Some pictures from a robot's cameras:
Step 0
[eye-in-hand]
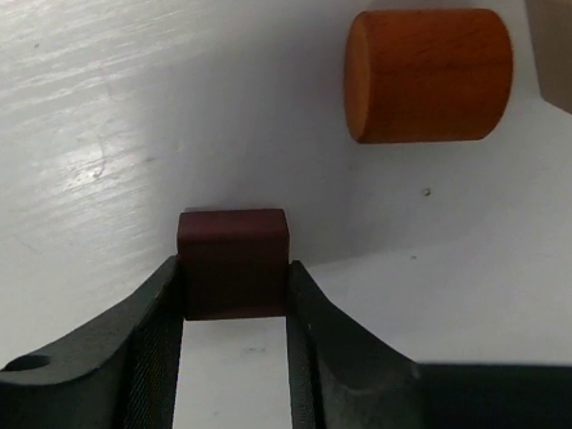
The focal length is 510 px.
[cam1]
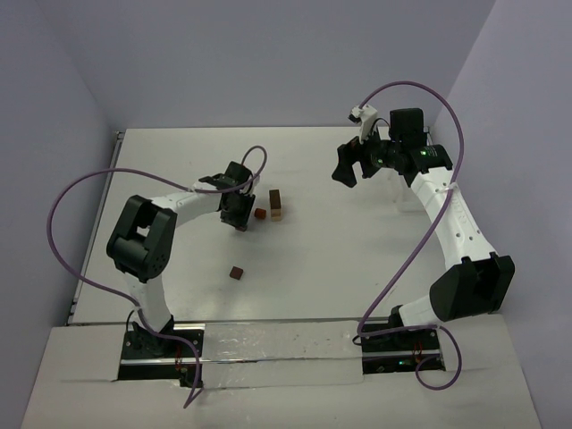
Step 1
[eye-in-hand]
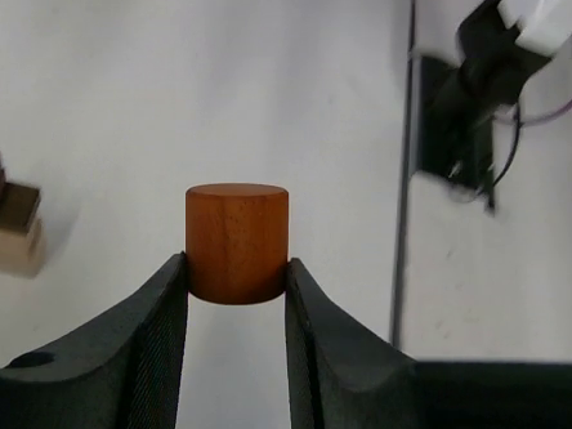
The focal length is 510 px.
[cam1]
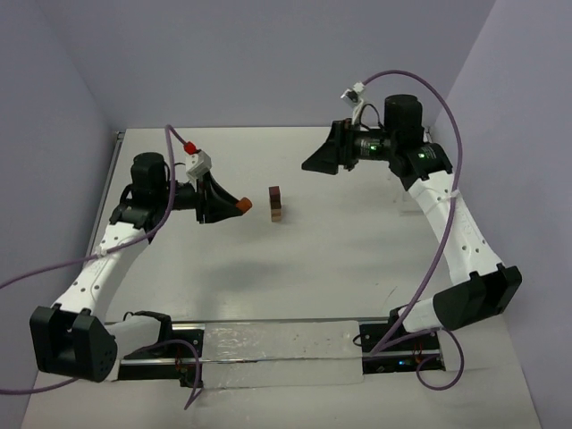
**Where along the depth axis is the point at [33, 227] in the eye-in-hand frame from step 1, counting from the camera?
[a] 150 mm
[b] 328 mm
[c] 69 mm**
b

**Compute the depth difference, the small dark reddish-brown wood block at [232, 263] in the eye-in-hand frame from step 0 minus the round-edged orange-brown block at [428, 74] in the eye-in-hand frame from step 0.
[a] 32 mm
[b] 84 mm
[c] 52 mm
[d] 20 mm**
a

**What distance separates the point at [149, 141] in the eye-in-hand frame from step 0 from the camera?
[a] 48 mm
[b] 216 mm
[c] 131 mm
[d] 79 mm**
c

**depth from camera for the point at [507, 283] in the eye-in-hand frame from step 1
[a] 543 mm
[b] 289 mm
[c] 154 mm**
a

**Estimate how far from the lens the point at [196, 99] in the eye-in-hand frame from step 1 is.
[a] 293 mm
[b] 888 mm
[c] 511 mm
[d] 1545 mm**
c

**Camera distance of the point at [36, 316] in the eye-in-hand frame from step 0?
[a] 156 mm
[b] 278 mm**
a

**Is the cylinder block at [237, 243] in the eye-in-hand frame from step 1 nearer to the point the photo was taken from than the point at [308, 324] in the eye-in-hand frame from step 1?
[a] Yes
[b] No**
b

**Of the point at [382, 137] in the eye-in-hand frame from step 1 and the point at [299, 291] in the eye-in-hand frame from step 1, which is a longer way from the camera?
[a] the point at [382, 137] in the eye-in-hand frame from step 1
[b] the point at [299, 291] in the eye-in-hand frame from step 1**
a

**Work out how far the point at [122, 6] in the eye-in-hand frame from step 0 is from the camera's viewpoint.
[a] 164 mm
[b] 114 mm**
b

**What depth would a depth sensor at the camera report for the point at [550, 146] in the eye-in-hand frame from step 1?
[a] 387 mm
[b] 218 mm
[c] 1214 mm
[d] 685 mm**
d

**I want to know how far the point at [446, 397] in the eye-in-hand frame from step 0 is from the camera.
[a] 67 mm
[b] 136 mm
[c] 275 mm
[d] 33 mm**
d

